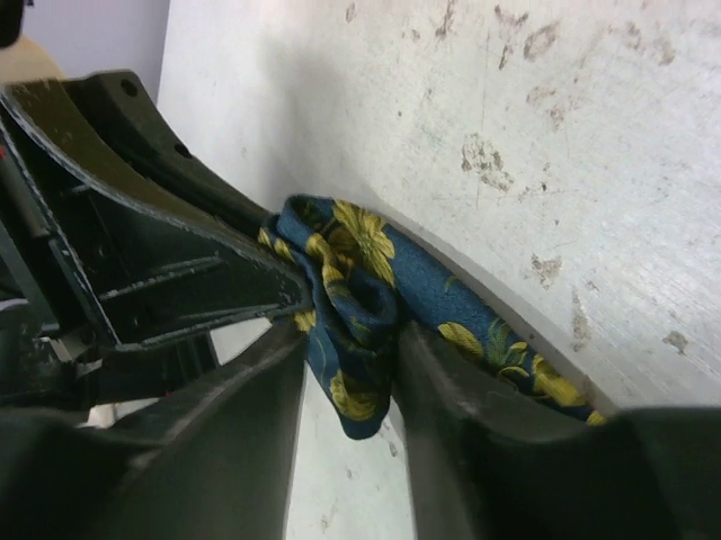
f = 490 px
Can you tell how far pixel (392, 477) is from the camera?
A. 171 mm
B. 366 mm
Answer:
A. 171 mm
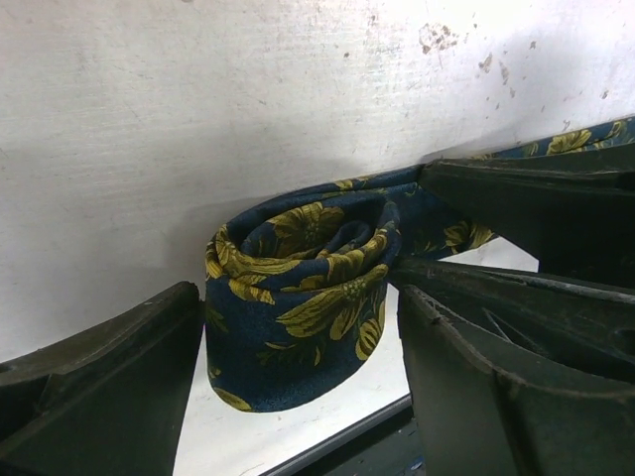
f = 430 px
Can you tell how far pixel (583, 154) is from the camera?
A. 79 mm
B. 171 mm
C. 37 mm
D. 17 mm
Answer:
B. 171 mm
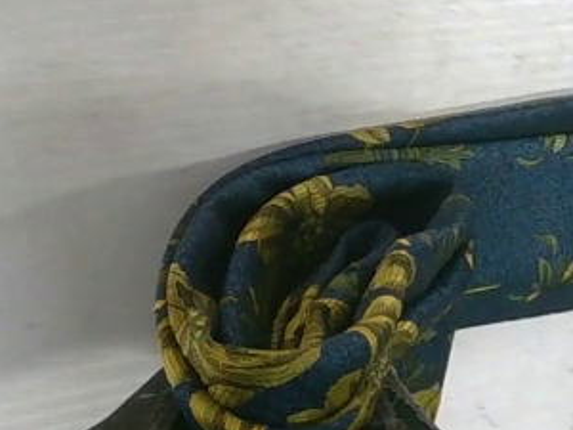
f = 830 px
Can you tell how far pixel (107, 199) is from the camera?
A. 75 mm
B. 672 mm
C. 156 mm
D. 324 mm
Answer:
C. 156 mm
